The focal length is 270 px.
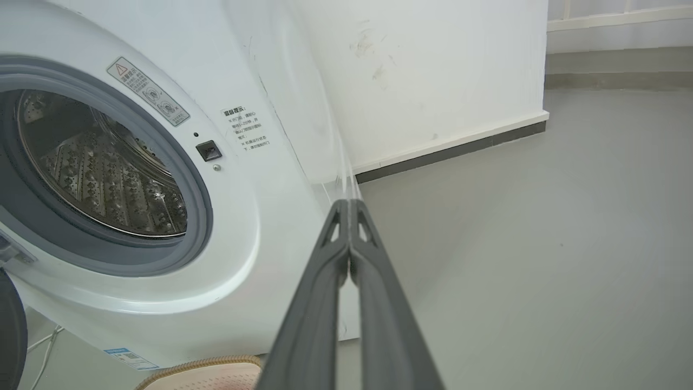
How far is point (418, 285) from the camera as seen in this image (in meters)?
0.615

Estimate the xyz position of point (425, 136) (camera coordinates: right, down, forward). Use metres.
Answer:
(0.274, -0.189, 0.917)

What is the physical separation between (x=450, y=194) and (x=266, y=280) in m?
0.617

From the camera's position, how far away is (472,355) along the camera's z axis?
1.543 ft

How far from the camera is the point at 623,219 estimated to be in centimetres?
56.9

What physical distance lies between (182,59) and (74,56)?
120mm

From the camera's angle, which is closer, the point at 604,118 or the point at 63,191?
the point at 63,191

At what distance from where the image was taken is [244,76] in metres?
0.248

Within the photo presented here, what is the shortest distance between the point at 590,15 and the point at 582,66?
22.8cm

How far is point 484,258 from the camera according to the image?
61.4cm

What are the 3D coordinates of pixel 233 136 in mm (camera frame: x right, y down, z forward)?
(-118, -58, 281)

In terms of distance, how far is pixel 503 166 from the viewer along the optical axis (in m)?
0.840

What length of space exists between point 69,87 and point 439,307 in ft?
2.191

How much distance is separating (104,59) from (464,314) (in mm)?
669

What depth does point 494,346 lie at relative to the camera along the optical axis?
468 millimetres

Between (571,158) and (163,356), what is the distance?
1178 mm

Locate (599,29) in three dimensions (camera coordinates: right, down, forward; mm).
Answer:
(1075, -684, 1067)

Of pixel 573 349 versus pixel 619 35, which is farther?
pixel 619 35

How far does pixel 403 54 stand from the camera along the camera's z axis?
777mm

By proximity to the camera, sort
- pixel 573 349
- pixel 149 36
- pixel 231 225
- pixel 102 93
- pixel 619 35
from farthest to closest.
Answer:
pixel 619 35 → pixel 573 349 → pixel 231 225 → pixel 102 93 → pixel 149 36

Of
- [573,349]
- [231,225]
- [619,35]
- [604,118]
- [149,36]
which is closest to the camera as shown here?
[149,36]

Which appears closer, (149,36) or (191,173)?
(149,36)

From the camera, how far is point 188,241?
38.8cm
